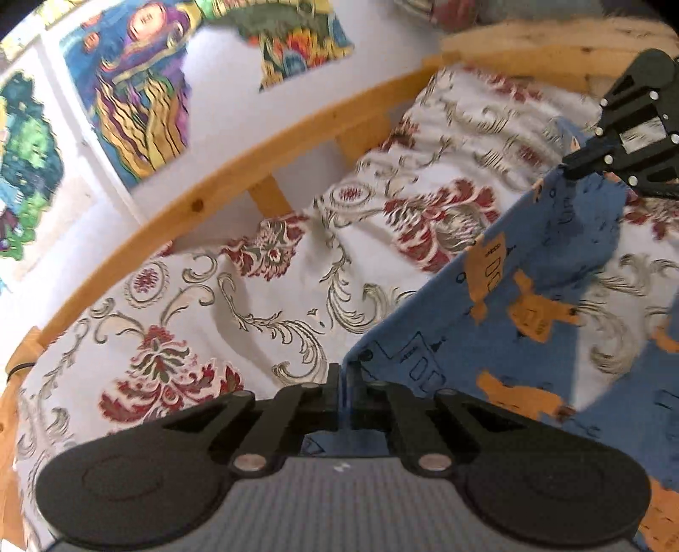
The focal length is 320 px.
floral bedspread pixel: <262, 305>
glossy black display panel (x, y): Not found.
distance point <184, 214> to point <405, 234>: 0.34 m.
